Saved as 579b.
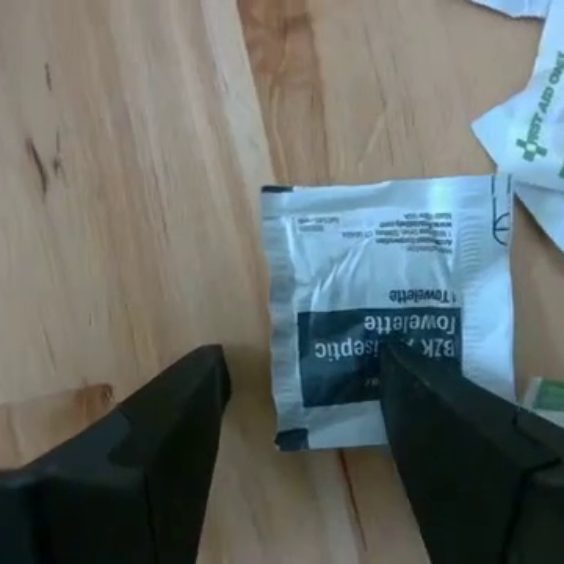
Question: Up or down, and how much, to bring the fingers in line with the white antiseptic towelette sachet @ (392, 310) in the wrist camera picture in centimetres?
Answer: Up by 1.9 centimeters

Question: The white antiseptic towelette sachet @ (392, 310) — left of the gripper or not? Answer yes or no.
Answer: No

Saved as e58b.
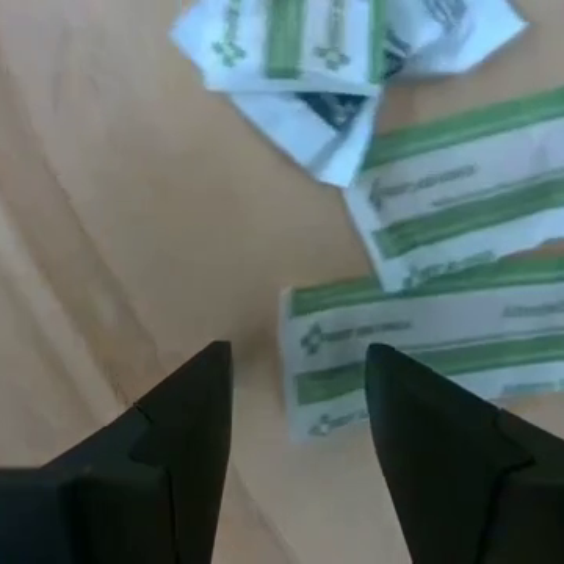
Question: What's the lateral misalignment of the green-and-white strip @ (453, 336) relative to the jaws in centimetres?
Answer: Right by 3.5 centimeters

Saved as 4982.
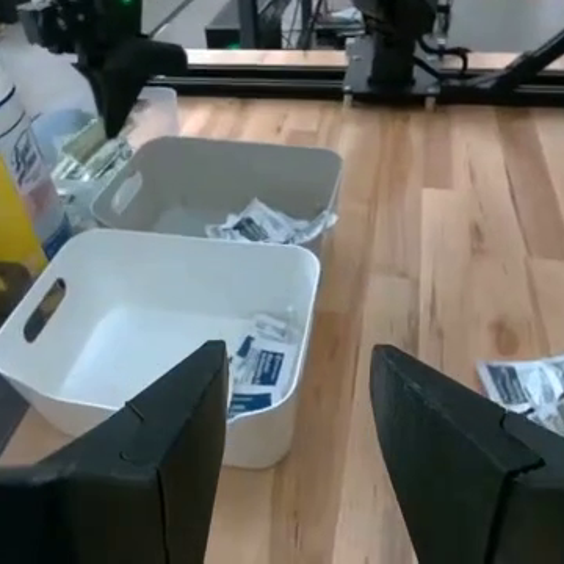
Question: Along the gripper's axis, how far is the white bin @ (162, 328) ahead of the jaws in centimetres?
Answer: ~28.3 centimeters

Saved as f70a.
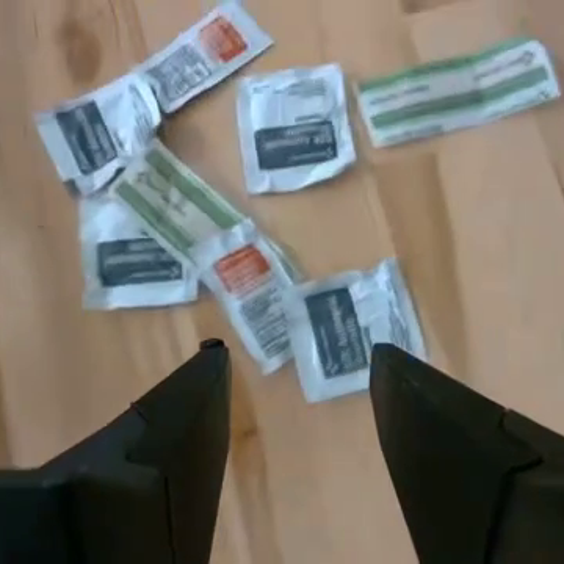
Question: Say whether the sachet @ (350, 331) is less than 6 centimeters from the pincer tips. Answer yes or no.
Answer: No

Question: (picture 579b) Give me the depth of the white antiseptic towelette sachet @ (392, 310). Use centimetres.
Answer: ~9.3 centimeters

